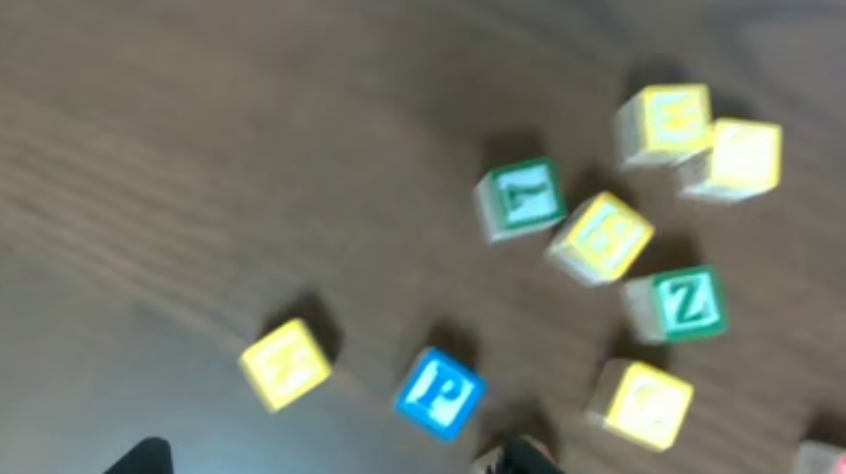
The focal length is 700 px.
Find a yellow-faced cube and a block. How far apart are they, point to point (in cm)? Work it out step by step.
Yellow-faced cube: pixel (285, 361), depth ≈ 31.4 cm
Block: pixel (674, 299), depth ≈ 31.2 cm
Difference across the image ≈ 17.8 cm
Depth difference = 31.4 - 31.2 = 0.2 cm
Total distance = sqrt(difference across the image^2 + depth difference^2) = sqrt(17.8^2 + 0.2^2) = 17.8 cm
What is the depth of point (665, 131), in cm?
32.1
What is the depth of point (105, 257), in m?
0.354
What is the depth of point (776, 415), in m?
0.331
